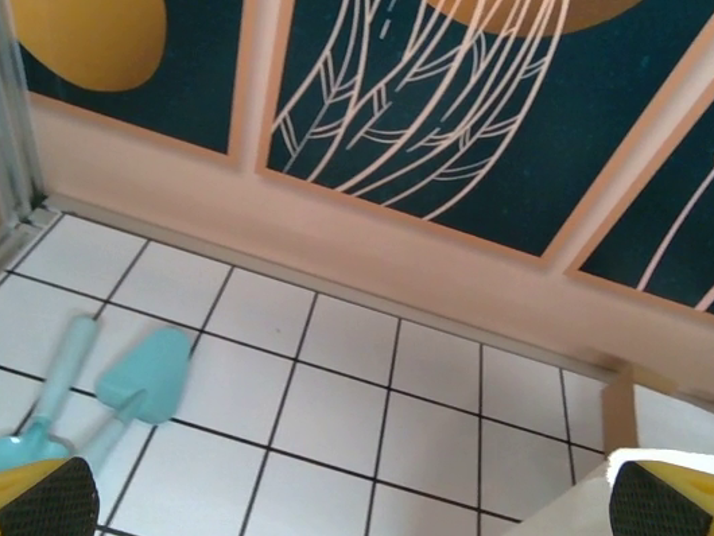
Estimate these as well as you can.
**Question:** Please report the distance between the lens and pixel <468, 151>.
**Answer:** around 0.509 m

**Question:** I'm trying to tell which is farther from the camera, pixel <619, 86> or pixel <414, 259>.
**Answer:** pixel <414, 259>

**Question:** how far away is pixel <468, 151> from pixel <155, 486>
**Answer:** around 0.402 m

**Question:** Looking at this photo, what's the depth of pixel <695, 216>?
**Answer:** around 0.513 m

**Question:** How much greater is the camera distance to pixel <566, 185> than to pixel <155, 486>?
**Answer:** around 0.097 m

